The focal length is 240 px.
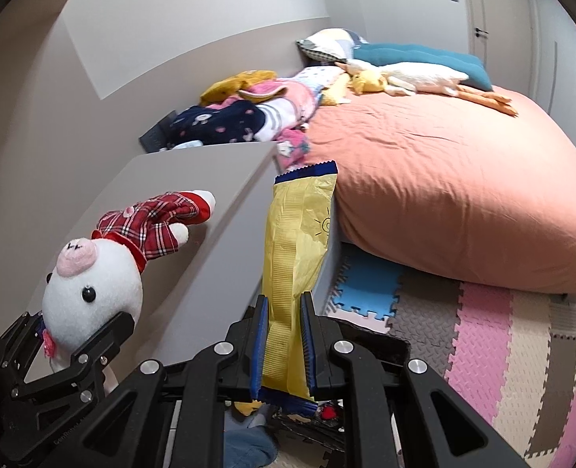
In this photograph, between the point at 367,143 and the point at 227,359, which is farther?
the point at 367,143

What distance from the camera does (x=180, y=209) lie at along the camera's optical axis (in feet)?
0.64

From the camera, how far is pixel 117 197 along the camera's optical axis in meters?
0.46

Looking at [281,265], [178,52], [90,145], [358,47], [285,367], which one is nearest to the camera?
[285,367]

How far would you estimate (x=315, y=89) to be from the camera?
3.592 ft

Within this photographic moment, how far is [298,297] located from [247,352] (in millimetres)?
47

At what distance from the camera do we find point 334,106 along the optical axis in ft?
3.58

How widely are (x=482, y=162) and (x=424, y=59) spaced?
1.01m

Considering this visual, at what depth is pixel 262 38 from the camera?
1.00 metres

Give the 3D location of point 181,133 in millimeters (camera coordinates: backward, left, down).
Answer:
(-616, 307, -294)

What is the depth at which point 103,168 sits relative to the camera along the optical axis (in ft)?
1.70

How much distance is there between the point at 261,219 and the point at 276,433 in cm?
77.7

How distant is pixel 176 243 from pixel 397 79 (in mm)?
1479

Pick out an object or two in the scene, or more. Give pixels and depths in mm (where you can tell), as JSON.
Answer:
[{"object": "dark-rimmed container", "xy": [378, 343]}, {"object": "long yellow snack wrapper", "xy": [295, 252], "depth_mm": 131}, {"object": "bed", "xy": [461, 181], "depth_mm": 632}]

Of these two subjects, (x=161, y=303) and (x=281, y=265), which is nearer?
(x=281, y=265)

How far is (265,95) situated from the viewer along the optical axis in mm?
749

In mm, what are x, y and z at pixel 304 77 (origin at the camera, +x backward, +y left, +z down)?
(-1247, -100, -948)

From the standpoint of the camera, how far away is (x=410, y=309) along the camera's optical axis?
0.85 meters
